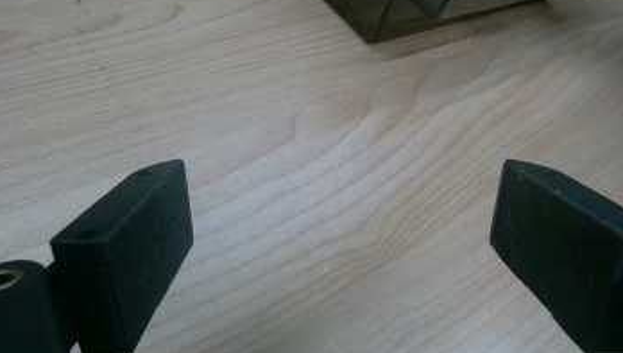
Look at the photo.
1. Need the farther of the spot at (x=473, y=266) and the spot at (x=525, y=255) from the camera.
A) the spot at (x=525, y=255) B) the spot at (x=473, y=266)
B
2. How far off is the spot at (x=294, y=111) from the spot at (x=473, y=266)?
A) 0.203 metres B) 0.111 metres
B
3. Depth of the spot at (x=167, y=316) from the viewer?
A) 0.127 metres B) 0.204 metres C) 0.327 metres
A
4. How far off is the spot at (x=119, y=244) from whoever took this picture?
A) 0.109 metres B) 0.044 metres C) 0.172 metres D) 0.069 metres
D
5. Estimate how far from the lens the spot at (x=366, y=224) is.
A) 0.168 metres B) 0.093 metres C) 0.052 metres D) 0.302 metres
A
6. From the viewpoint of this shot, is the spot at (x=247, y=119) under 0.12 metres away?
A) No B) Yes
A
